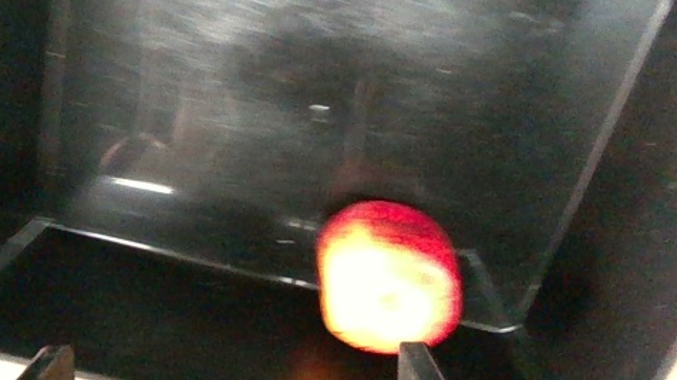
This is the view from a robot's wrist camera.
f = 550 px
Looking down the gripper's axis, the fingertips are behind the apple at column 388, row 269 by 9.6 centimetres.
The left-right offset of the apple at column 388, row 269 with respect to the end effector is 6.4 centimetres to the right.
